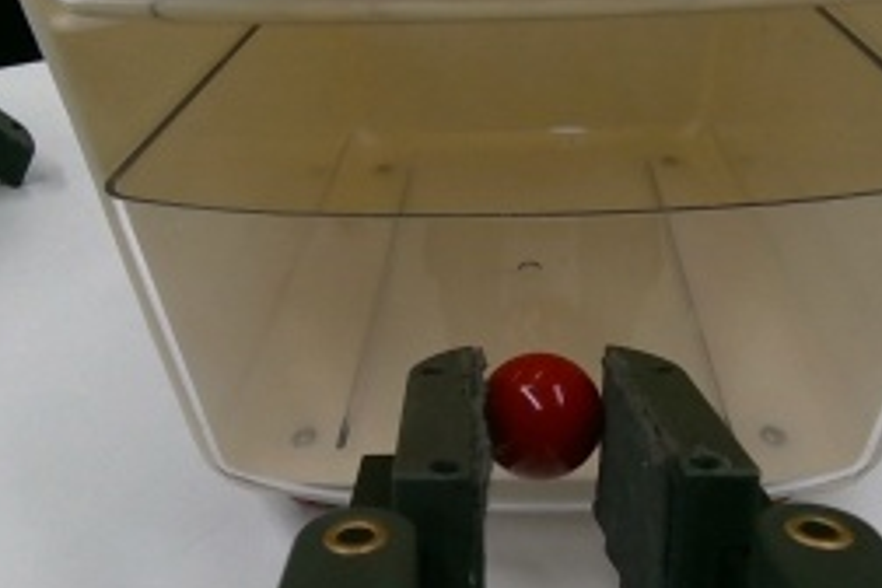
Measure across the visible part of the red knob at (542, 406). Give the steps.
Actual size ≈ 1.6 cm
Opposite edges: (542, 355), (542, 477)
Size in pixels = 477 - 355 = 122 px
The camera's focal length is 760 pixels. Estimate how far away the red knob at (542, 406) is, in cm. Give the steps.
Distance = focal length · actual size / size in pixels = 760 · 1.6 / 122 = 10.0 cm
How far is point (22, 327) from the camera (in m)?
0.223
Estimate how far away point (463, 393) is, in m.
0.089
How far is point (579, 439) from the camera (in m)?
0.096
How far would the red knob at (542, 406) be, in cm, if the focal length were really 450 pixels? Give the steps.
Distance = focal length · actual size / size in pixels = 450 · 1.6 / 122 = 5.9 cm
